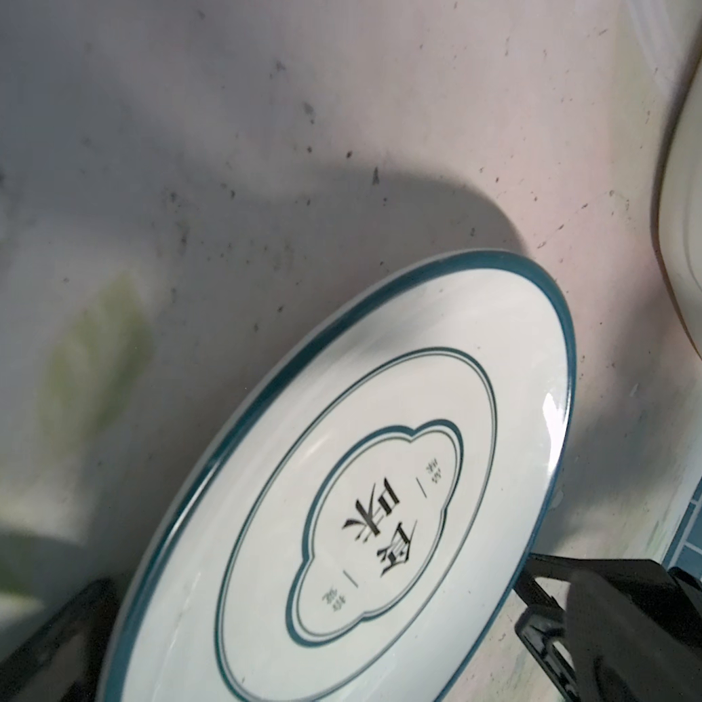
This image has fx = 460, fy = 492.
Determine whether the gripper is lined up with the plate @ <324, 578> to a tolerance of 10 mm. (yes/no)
No.
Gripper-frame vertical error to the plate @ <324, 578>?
33 mm down.
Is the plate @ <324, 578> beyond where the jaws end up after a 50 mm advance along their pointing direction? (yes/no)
No.
